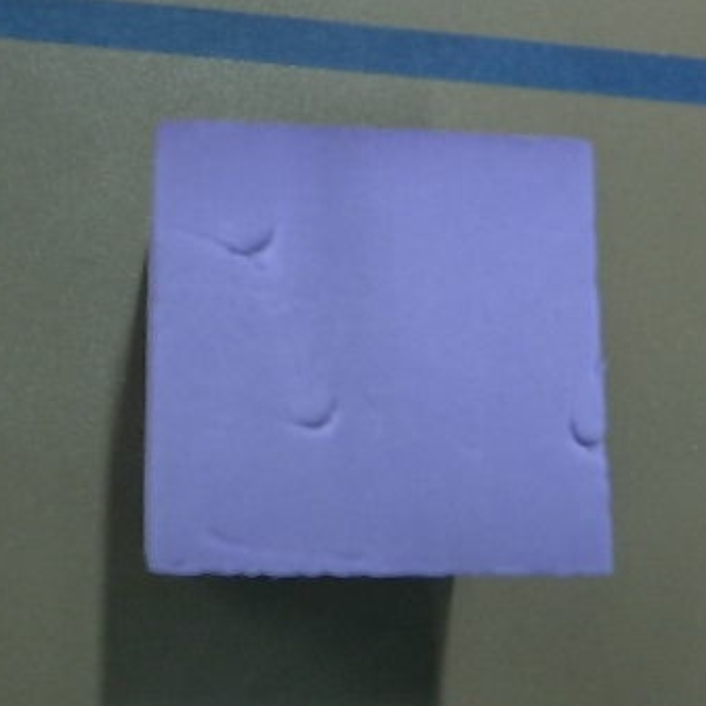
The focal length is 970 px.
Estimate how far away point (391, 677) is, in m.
0.185
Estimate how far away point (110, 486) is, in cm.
18.4
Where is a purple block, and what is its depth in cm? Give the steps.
Pixel: (375, 347)
Endpoints: (150, 348), (599, 348)
Size in pixels = 599 - 150 = 449 px
True size: about 6.1 cm
Distance = focal length * true size / size in pixels = 970 * 6.1 / 449 = 13.2 cm
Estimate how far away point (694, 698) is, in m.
0.190
